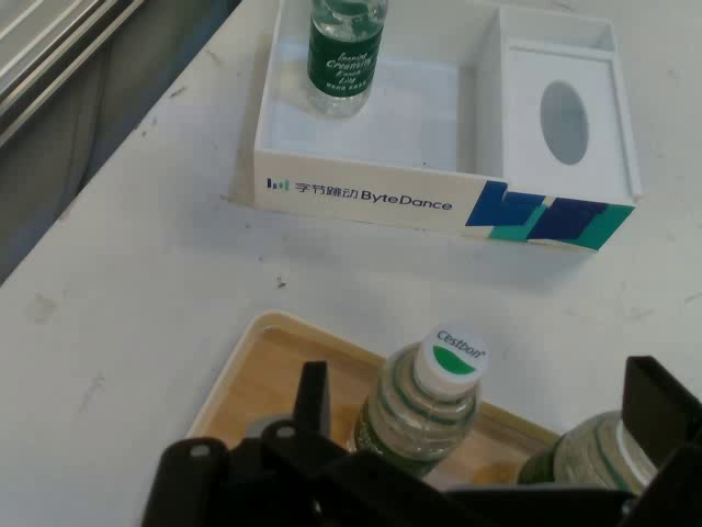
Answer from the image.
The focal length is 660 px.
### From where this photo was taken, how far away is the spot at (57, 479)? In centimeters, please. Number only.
44.7

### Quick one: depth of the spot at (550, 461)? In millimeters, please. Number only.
388

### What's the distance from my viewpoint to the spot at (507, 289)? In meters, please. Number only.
0.551

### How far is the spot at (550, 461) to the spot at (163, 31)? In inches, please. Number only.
33.2

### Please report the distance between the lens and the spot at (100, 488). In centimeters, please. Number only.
44.7

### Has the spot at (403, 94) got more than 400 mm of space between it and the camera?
Yes.

